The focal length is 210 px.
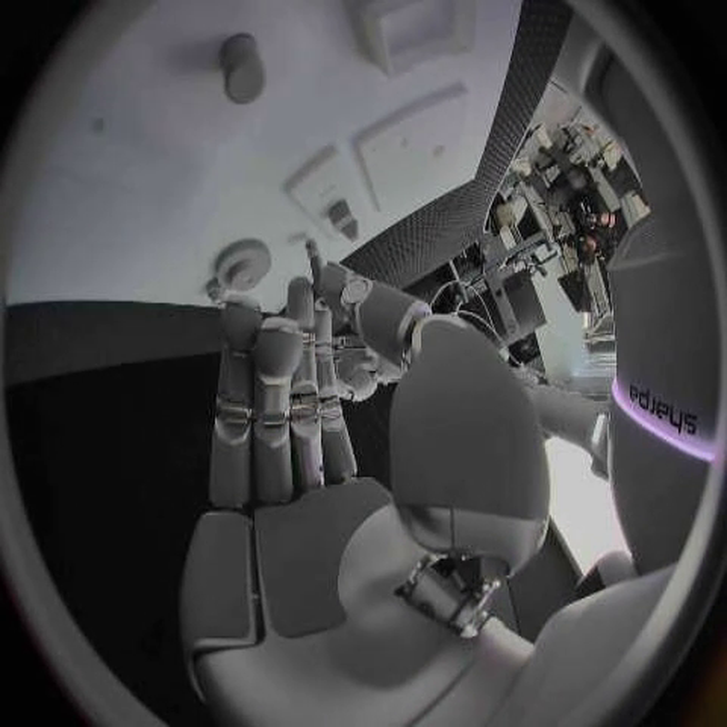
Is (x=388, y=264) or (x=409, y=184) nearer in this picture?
(x=409, y=184)

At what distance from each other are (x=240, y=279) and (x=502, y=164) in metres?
0.405

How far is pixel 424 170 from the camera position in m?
0.189

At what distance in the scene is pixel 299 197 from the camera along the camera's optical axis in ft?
0.523

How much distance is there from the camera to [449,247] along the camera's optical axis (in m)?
0.497

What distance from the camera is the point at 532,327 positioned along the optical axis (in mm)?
976

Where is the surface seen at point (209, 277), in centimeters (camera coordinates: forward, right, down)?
(17.7, -16.0, -7.2)

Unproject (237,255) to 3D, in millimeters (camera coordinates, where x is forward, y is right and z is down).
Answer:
(166, -118, -83)

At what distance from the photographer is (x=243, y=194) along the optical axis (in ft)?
0.407

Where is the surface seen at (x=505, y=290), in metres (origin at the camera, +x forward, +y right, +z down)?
(1.032, 0.902, -0.355)

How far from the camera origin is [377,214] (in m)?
0.239

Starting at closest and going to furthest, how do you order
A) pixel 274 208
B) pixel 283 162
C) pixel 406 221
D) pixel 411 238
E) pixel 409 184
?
pixel 283 162 → pixel 274 208 → pixel 409 184 → pixel 406 221 → pixel 411 238

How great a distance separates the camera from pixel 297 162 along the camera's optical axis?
0.415 feet

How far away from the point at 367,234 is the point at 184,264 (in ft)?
0.765

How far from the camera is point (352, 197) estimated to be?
190mm

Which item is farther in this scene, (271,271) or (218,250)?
(271,271)

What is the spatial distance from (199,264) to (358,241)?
0.698 ft

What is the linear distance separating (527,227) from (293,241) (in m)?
1.536

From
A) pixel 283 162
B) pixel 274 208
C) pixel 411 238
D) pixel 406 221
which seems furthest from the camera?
pixel 411 238

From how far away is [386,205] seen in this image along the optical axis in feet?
0.752

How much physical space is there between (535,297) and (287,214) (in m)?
1.394

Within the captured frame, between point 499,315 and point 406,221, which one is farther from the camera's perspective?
point 499,315

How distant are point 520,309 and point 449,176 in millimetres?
1173
